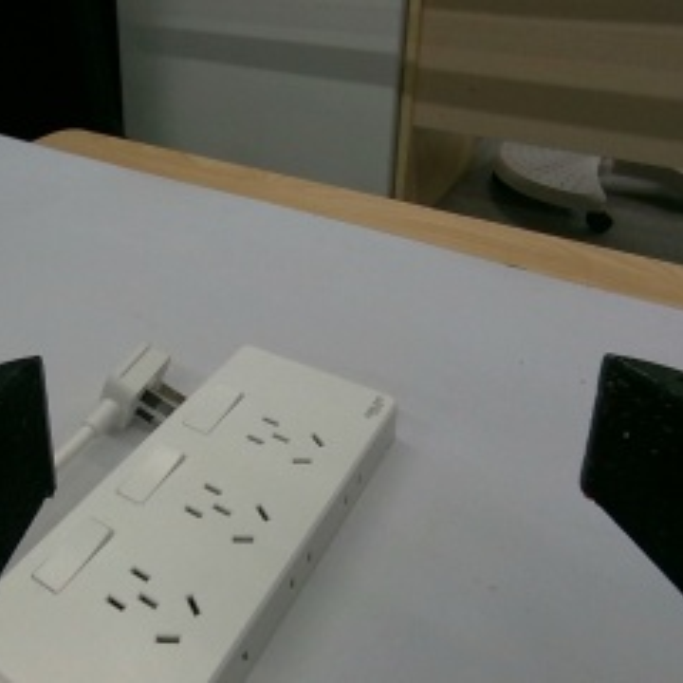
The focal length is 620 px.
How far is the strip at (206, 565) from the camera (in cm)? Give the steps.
Actual span ≈ 8.8 cm
Endpoints: (115, 472), (272, 633)
Apparent span = √((272 − 115)² + (633 − 472)²) = 225 px
Depth = focal length × actual span ÷ apparent span = 620 × 8.8 ÷ 225 = 24.2 cm
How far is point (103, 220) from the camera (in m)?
0.49
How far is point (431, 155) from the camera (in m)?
1.66
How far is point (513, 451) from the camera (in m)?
0.29
